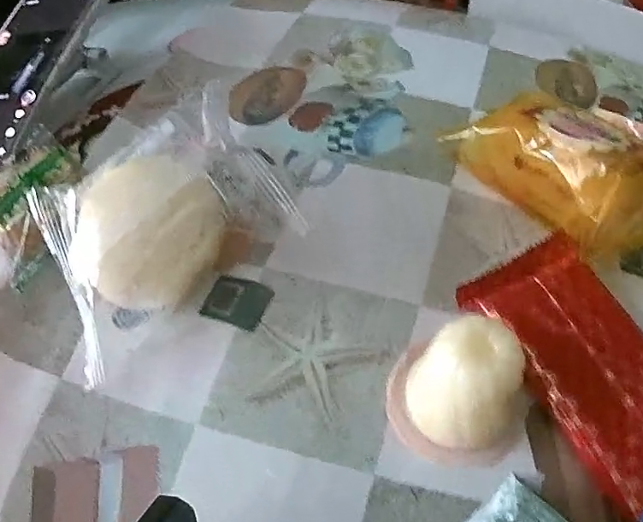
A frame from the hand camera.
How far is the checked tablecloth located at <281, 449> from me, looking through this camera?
Depth: 15.9 cm.
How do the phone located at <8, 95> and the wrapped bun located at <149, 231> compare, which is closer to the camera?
It's the wrapped bun.
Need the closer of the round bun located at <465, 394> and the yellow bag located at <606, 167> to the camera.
The nearer one is the round bun.
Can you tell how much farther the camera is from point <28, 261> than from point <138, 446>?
Close to 4.1 cm.
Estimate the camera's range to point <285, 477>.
Close to 15.3 cm.
